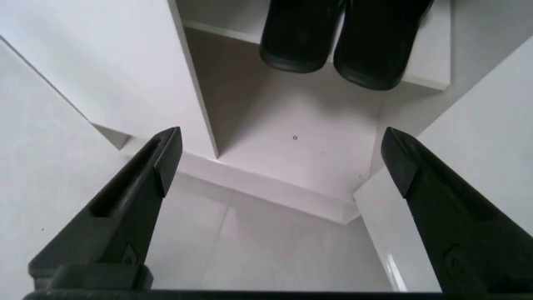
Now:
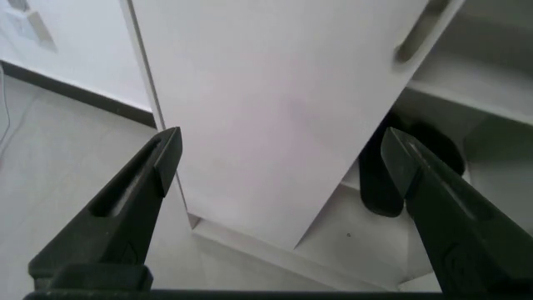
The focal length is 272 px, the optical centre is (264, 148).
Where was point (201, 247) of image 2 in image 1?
hidden
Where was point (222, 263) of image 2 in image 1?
hidden
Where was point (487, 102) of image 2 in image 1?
out of view
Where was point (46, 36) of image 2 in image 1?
out of view
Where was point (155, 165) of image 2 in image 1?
on the gripper
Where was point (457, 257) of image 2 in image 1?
on the gripper
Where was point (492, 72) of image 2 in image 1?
out of view
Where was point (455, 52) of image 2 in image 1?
out of view
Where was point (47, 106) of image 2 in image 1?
out of view
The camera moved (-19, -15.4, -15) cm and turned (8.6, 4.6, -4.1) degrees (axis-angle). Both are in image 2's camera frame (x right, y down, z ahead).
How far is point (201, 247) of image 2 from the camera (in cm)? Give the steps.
Same point in image 1: hidden, so can't triangulate
Depth by eye ≈ 75.2 cm
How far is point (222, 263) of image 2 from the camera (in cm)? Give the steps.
Same point in image 1: hidden, so can't triangulate
Depth by eye ≈ 73.6 cm
